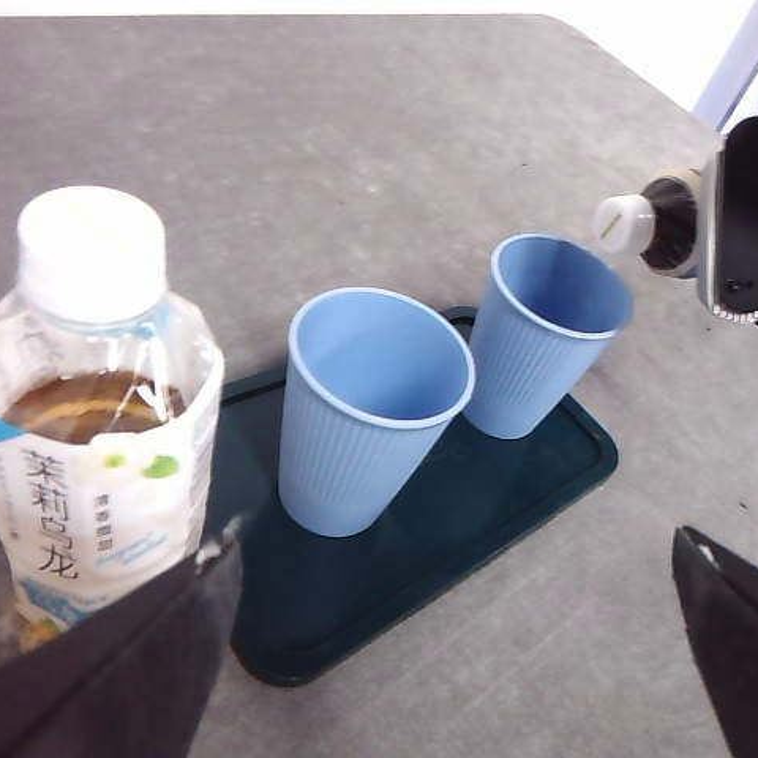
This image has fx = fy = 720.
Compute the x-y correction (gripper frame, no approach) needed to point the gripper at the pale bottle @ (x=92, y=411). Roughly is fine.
For the TCP to aim directly at the pale bottle @ (x=92, y=411), the required in-plane correction is 0.09m left and 0.00m up.
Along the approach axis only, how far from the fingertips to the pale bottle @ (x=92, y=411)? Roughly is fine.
The remaining forward travel before the fingers are even with the pale bottle @ (x=92, y=411) is 0.06m.
